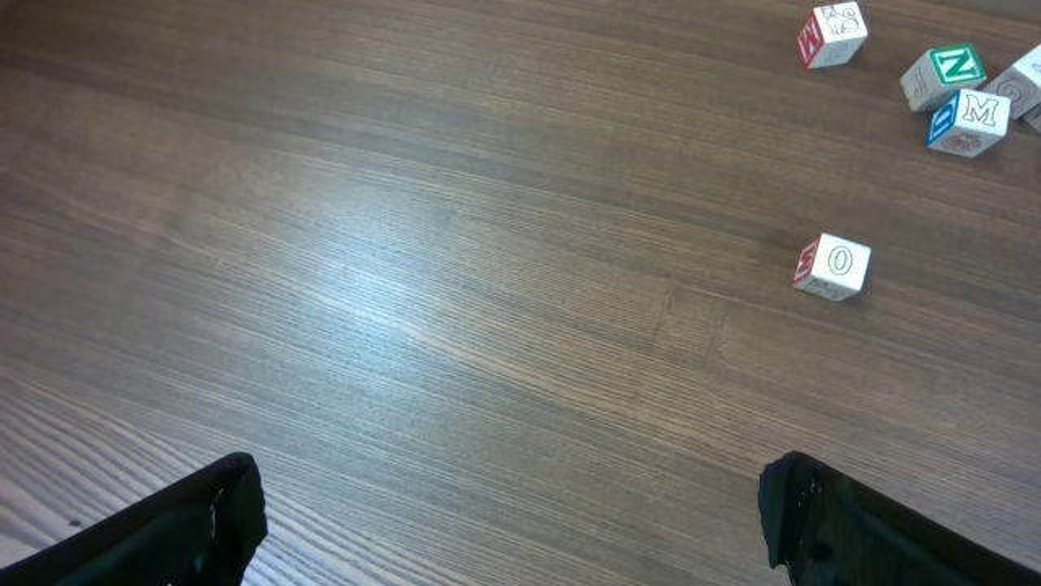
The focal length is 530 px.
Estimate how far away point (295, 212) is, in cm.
39.7
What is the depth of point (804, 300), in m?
0.357
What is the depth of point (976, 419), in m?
0.329
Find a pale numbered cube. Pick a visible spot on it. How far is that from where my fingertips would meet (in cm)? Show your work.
Where the fingertips would meet: pixel (516, 481), depth ≈ 9.5 cm
Pale numbered cube: pixel (970, 119), depth ≈ 35.3 cm
Forward = object depth − fingertip depth = 35.3 − 9.5 = 25.8 cm
Right of the fingertips ≈ 30.5 cm
Down from the fingertips ≈ -15.2 cm
Straight-line distance = √(forward² + right² + down²) = √(25.8² + 30.5² + (-15.2)²) = 42.7 cm
